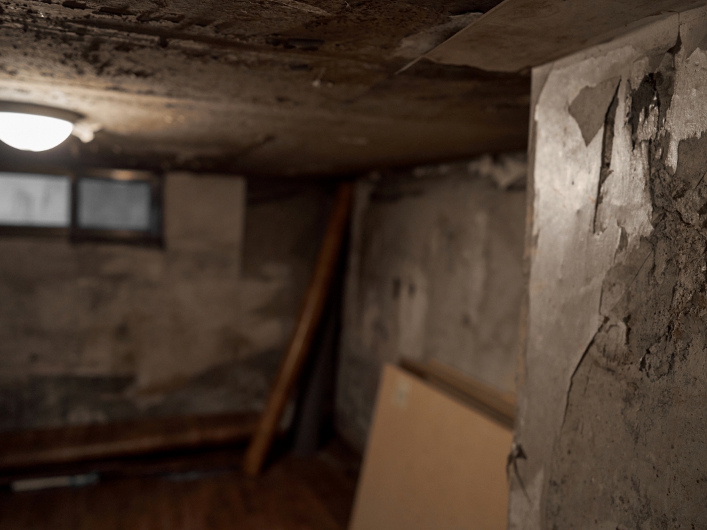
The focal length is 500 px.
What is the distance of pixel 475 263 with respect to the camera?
2.73m

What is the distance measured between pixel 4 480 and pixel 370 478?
93.6 inches

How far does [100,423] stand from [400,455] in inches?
94.1

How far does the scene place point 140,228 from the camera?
3820mm

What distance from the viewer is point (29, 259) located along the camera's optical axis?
11.5 ft

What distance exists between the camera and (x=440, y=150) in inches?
97.2

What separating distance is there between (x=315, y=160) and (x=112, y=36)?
1939mm

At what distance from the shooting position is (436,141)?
7.25 ft

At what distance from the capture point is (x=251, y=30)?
101 centimetres

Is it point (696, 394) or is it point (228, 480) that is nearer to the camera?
point (696, 394)

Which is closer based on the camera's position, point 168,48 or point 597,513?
point 597,513

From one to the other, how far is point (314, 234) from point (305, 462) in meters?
1.83

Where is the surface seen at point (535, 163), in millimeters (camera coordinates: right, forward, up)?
(407, 1137, 228)

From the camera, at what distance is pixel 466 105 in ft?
5.14

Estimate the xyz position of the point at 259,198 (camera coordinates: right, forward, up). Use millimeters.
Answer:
(-761, 4038, 538)

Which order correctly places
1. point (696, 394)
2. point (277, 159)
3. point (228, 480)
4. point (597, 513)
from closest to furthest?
point (696, 394) → point (597, 513) → point (277, 159) → point (228, 480)

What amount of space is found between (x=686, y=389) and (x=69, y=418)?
4.01m

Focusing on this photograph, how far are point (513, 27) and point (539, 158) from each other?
0.97ft

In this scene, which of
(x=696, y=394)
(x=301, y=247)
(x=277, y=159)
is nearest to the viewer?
(x=696, y=394)

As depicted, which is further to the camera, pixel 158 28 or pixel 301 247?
pixel 301 247

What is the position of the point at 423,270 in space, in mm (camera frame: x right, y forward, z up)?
(446, 3210, -36)

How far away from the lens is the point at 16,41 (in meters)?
1.10

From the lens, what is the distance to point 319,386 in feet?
13.1
